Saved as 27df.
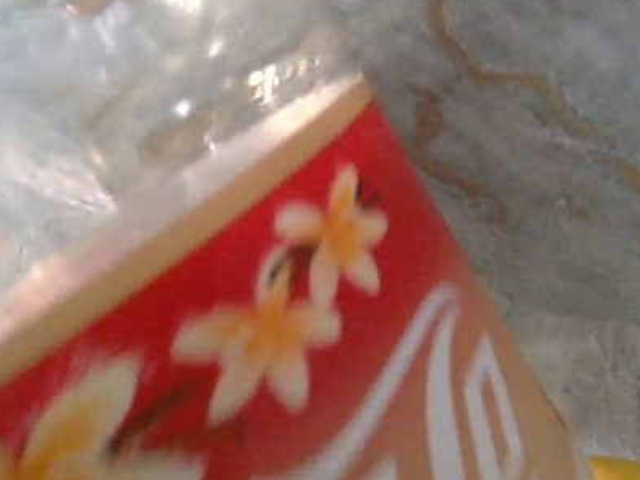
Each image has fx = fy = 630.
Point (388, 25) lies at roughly 3.4 inches from the camera.
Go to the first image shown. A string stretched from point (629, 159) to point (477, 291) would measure 1.1 inches.
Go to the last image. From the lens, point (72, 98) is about 3.7 inches away.
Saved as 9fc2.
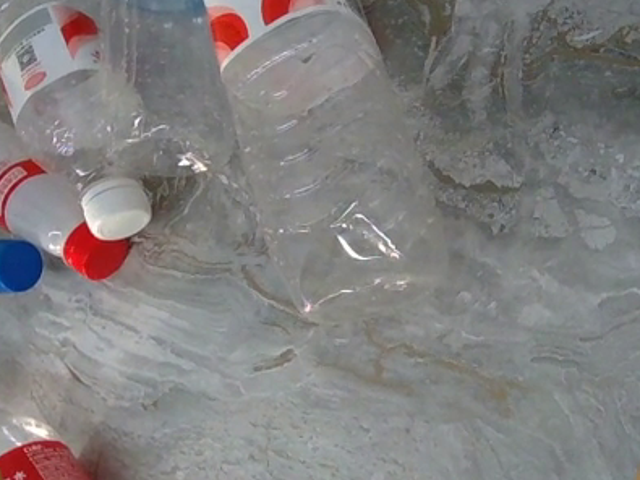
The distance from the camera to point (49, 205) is 13.5 inches.
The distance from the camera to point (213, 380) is 12.1 inches.
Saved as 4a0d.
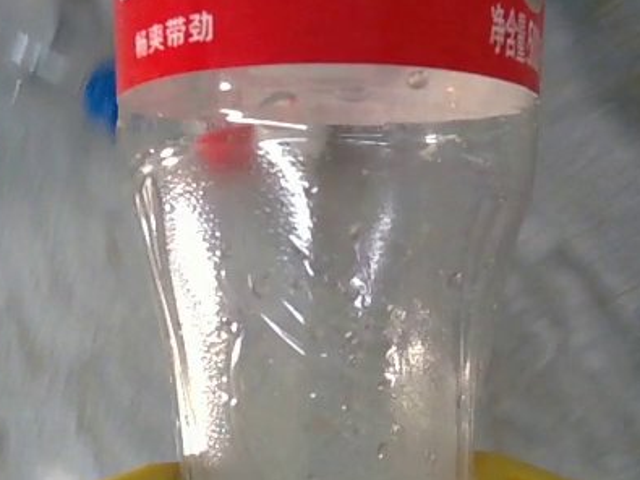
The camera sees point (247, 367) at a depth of 3.2 inches.
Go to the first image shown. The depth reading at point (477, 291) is 3.7 inches.
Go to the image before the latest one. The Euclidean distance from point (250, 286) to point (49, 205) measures 4.9 inches.
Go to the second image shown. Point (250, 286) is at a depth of 12.1 inches.
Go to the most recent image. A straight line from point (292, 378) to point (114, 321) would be 9.0 inches long.
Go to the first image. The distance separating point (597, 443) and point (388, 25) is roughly 2.9 inches.
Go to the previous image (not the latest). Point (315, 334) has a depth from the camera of 11.2 inches.
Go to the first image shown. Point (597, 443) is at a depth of 4.1 inches.
